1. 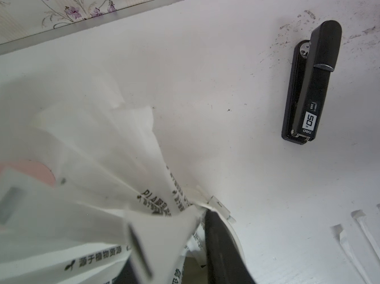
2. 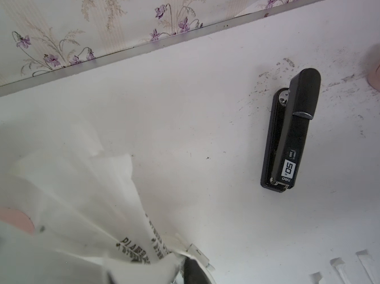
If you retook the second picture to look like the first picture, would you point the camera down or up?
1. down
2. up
1.
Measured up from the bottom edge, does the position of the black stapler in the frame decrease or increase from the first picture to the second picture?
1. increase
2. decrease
2.
